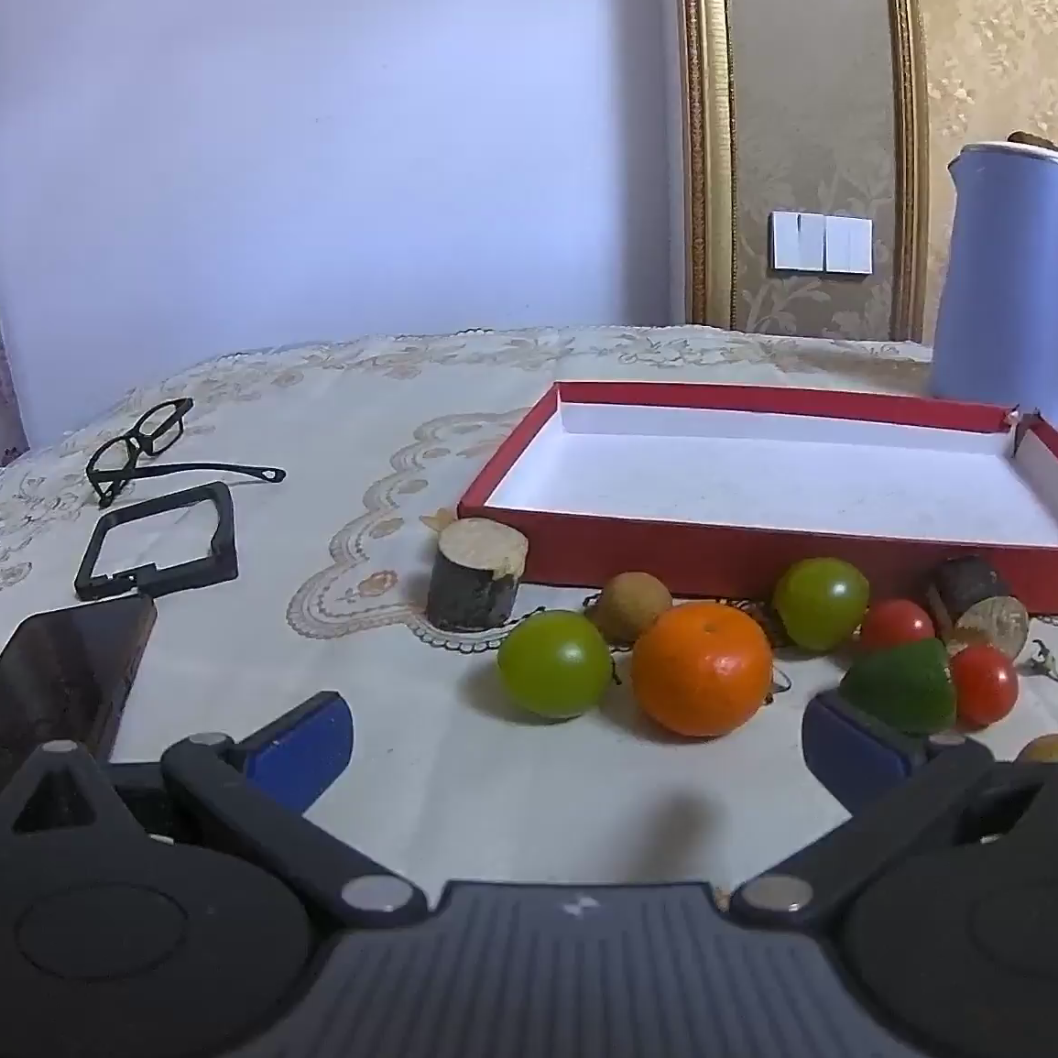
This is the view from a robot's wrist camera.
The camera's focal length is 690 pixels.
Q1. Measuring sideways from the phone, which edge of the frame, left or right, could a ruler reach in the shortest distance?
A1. left

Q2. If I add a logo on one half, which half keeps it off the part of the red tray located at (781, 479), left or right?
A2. left

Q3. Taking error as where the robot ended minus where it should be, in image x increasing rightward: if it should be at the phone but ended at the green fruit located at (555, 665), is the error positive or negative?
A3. positive

